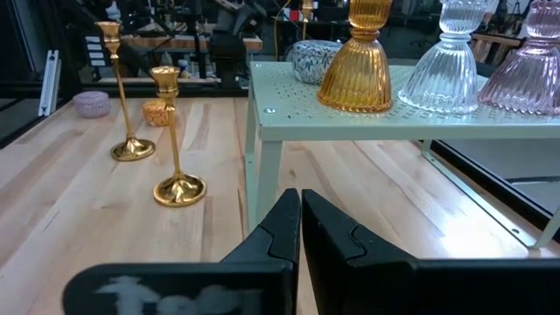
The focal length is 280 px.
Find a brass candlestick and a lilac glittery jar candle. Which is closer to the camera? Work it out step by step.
Brass candlestick: pixel (135, 149), depth ≈ 44.8 cm
Lilac glittery jar candle: pixel (92, 105), depth ≈ 55.6 cm
Depths: 44.8 < 55.6
Closer: brass candlestick
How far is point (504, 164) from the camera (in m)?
0.443
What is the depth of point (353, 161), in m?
0.470
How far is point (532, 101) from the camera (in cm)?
25.1
